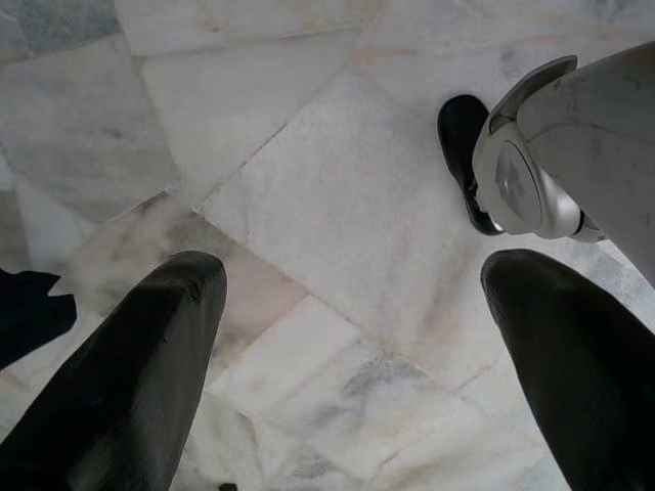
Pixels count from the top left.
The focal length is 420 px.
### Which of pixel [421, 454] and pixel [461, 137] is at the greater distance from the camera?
Pixel [421, 454]

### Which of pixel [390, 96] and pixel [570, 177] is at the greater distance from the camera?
Pixel [390, 96]

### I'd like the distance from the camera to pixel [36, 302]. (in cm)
Roughly 63.5 cm

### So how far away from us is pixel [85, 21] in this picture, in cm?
Roughly 59.2 cm

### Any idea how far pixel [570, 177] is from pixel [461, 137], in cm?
Roughly 37.4 cm

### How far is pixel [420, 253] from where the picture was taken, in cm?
Roughly 62.1 cm

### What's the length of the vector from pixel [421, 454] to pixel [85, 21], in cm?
Roughly 87.0 cm

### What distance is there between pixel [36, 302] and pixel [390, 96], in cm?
Roughly 60.7 cm

